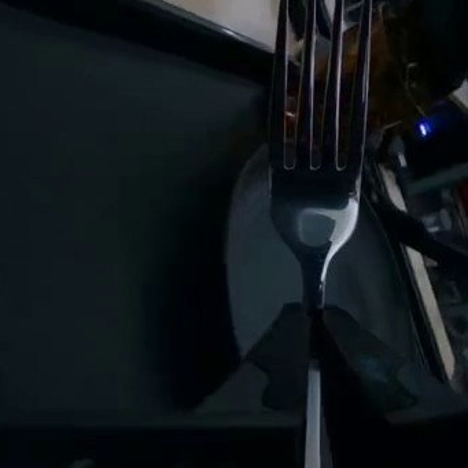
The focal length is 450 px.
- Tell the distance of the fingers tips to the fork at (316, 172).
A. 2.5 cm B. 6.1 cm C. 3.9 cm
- C
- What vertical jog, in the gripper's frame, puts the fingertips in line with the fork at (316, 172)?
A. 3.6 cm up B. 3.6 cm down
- A
